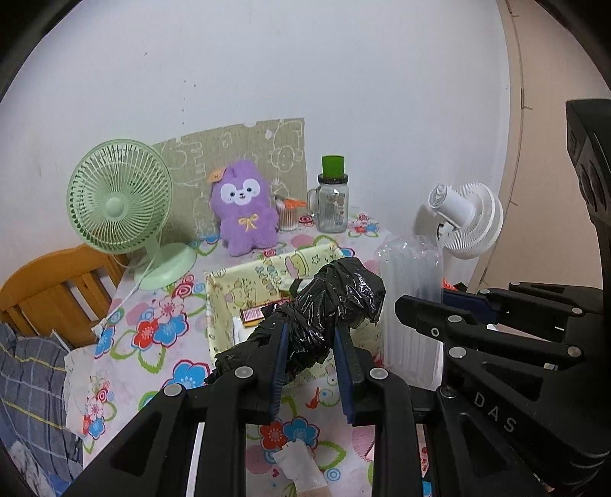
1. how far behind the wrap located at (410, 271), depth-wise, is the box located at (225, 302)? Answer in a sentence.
That's about 0.205 metres.
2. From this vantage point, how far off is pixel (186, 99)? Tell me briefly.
Estimated at 0.388 metres.
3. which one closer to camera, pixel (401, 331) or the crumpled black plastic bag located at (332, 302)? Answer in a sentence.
The crumpled black plastic bag located at (332, 302) is closest.
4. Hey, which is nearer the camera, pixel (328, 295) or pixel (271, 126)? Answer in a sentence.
Pixel (328, 295) is closer to the camera.
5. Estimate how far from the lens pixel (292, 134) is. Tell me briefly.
Roughly 0.535 metres from the viewpoint.
